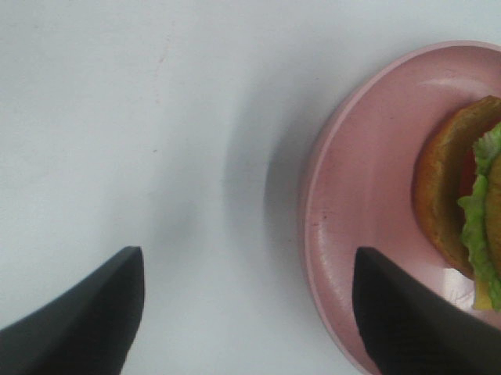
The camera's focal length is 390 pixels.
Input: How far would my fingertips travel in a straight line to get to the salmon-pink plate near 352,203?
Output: Approximately 12.6 centimetres.
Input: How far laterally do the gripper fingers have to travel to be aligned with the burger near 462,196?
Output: Something like 11.7 centimetres right.
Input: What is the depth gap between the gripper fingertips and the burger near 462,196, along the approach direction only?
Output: 9.2 centimetres from the fingertips.
